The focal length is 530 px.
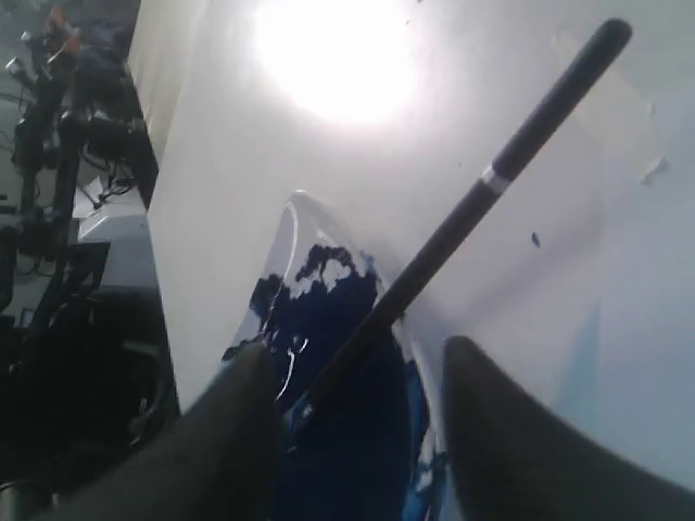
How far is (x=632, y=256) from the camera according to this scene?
174 millimetres

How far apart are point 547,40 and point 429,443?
0.17m

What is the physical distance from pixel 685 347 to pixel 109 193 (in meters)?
1.50

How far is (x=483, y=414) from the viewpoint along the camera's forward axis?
83 millimetres

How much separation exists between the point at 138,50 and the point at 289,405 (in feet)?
6.37

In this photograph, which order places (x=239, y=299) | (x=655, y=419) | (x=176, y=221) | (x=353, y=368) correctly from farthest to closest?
(x=176, y=221) > (x=239, y=299) > (x=353, y=368) > (x=655, y=419)

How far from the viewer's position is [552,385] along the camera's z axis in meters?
0.19

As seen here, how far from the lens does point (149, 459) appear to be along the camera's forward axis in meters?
0.07

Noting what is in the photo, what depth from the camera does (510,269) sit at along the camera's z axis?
21.7cm

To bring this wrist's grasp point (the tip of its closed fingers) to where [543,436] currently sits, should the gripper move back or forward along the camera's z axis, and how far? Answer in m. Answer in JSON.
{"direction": "back", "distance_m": 0.044}

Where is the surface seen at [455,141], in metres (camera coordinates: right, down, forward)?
(0.054, -0.047, 0.262)

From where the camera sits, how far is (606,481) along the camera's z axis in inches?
2.54

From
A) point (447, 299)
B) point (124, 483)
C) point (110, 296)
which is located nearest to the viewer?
point (124, 483)

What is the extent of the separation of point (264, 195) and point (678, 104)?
14.31 inches

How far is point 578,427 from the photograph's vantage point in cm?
17.9

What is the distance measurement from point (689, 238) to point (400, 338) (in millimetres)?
130

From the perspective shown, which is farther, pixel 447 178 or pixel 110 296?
pixel 110 296

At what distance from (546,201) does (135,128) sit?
128.5 centimetres

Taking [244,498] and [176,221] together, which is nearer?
[244,498]

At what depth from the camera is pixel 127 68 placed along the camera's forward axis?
6.632 ft

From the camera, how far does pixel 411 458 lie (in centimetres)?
23.6

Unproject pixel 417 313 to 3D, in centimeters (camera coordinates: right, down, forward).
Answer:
(3.5, 3.7, 26.1)

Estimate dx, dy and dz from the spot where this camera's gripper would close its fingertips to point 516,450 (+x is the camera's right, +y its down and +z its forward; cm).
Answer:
(2.1, -0.5, -4.7)

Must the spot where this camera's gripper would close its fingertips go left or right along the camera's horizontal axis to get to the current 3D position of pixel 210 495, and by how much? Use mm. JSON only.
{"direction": "left", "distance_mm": 18}

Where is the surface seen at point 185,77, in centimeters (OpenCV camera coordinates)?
(-29.4, -29.1, 98.1)

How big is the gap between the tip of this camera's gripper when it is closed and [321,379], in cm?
18.7
